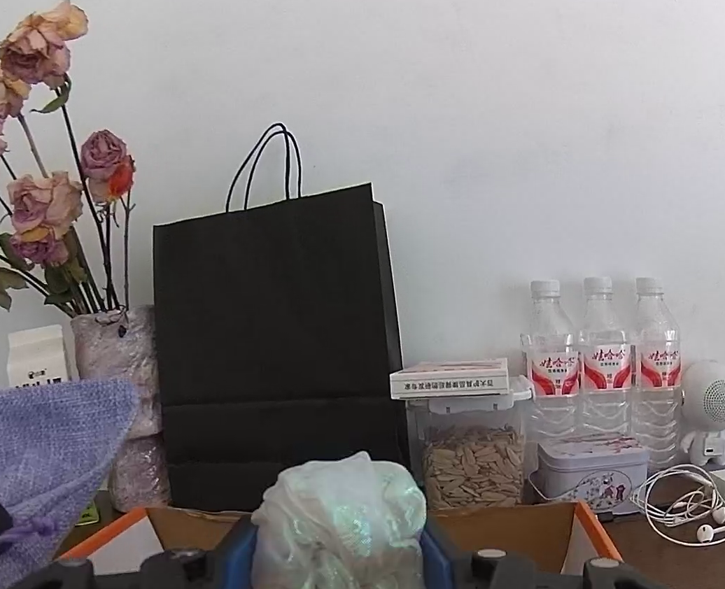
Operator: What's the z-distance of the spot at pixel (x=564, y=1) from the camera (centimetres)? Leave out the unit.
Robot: 57.5
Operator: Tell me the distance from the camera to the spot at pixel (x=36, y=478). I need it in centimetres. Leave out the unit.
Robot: 16.1
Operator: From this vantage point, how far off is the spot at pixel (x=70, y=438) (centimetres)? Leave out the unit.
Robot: 18.0
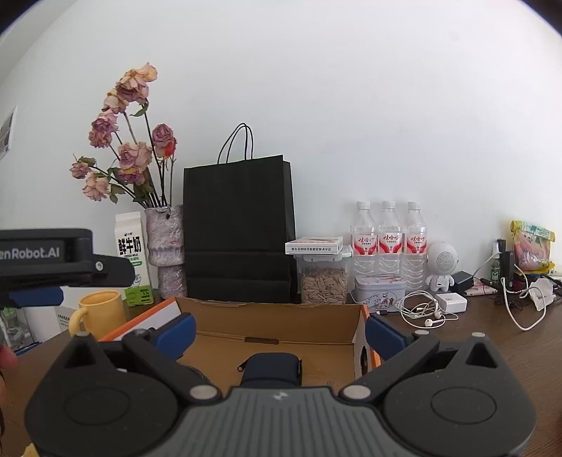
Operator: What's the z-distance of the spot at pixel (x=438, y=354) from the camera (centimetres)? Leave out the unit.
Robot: 7.4
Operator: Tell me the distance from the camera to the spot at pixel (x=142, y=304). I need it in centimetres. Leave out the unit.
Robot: 58.8
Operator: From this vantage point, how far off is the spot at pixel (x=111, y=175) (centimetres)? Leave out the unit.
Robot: 57.2
